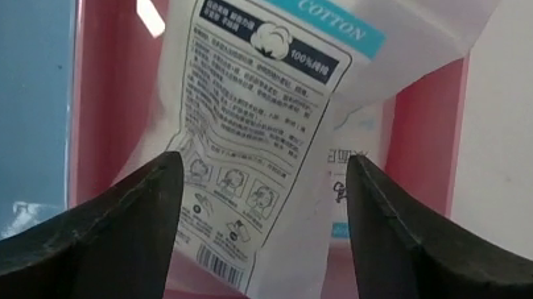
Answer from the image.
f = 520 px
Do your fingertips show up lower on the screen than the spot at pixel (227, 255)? No
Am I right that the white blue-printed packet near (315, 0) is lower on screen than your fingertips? No
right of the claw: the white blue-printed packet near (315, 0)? Yes
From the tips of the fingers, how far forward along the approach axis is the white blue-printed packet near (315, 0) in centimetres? 3.8 centimeters
